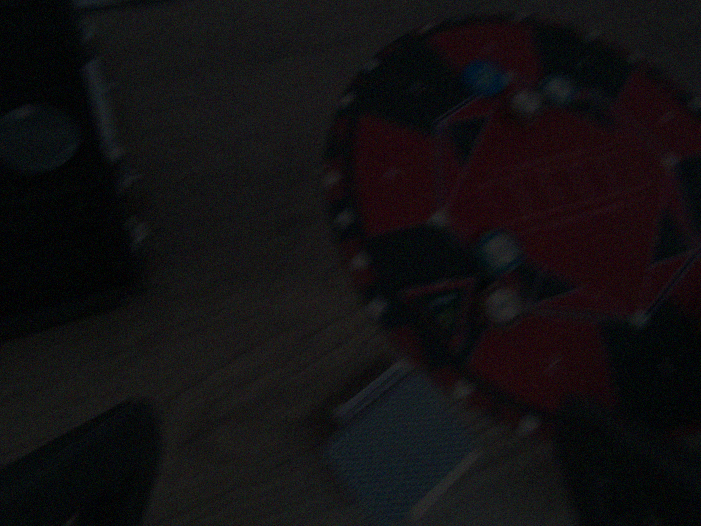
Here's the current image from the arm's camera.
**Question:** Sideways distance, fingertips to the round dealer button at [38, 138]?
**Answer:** Left: 26.3 cm

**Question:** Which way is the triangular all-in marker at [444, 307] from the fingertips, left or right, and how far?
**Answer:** Right: 7.4 cm

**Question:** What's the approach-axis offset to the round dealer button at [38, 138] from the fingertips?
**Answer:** 29.1 cm

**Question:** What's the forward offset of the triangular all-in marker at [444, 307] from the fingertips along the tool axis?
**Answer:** 24.1 cm

